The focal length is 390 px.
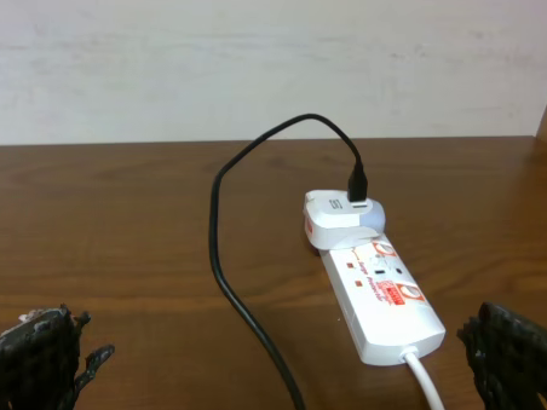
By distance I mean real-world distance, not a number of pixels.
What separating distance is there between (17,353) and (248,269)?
0.282m

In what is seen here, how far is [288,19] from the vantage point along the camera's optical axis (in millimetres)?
533

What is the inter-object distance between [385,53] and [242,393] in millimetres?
505

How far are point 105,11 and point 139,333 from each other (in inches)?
16.51

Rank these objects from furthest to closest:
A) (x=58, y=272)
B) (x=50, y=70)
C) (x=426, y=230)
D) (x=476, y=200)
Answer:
(x=50, y=70) > (x=476, y=200) > (x=426, y=230) > (x=58, y=272)

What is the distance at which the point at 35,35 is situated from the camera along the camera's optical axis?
0.500 metres

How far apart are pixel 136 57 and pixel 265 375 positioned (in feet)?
1.486

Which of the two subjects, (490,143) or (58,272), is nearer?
(58,272)

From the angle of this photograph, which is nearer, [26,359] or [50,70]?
[26,359]

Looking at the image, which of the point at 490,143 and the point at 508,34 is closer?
the point at 508,34

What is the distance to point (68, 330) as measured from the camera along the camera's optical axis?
0.091 meters

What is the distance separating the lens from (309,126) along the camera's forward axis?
618 mm

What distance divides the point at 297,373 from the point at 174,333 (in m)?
0.095

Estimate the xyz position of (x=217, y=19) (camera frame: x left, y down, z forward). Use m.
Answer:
(0.076, -0.248, 0.521)

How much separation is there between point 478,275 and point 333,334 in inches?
6.38

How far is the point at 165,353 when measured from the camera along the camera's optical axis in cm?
27.7

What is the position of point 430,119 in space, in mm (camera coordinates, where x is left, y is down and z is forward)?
(-255, -140, 641)

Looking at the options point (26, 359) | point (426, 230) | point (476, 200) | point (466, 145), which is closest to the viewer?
point (26, 359)

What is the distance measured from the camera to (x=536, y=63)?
2.011 feet

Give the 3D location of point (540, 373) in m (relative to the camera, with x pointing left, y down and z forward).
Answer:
(-0.048, 0.031, 0.072)

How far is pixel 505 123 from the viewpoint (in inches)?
26.15

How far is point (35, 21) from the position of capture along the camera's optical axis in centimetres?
49.2

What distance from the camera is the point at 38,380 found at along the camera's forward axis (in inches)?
3.12
